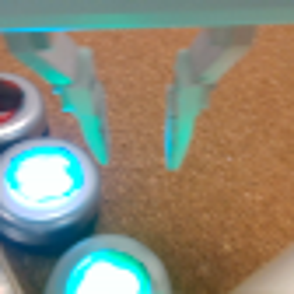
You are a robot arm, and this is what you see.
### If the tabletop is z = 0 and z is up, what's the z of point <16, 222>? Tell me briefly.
It's 3.4cm up.

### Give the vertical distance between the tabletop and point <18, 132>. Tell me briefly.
It's 3.5cm up.

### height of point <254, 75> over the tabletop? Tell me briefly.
It's 0.0cm up.

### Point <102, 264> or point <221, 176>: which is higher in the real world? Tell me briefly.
Point <102, 264> is higher.

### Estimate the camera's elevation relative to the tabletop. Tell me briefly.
The camera is at 23.2cm.

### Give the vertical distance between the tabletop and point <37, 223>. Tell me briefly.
It's 3.5cm up.

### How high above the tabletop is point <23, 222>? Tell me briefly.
It's 3.5cm up.

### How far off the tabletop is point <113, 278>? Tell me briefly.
Its height is 3.9cm.

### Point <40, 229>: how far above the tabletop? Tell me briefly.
Its height is 3.2cm.

